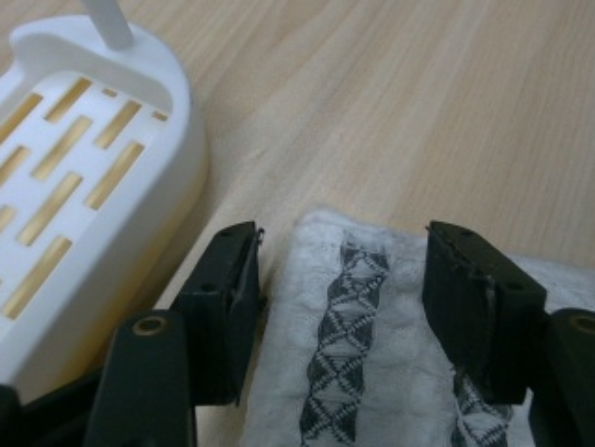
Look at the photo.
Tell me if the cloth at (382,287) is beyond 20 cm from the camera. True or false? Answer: false
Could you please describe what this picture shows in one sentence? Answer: Black gripper fingers are positioned over a white cloth with dark patterned bands on a light wood-grain surface, next to a white slotted plastic basket or tray.
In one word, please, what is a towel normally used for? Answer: Drying
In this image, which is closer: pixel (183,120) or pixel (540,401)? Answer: Closer: pixel (540,401)
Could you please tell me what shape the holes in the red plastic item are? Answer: The plastic item is white, with elongated rectangular slots.
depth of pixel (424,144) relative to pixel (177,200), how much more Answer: Estimated 2.2 cm.
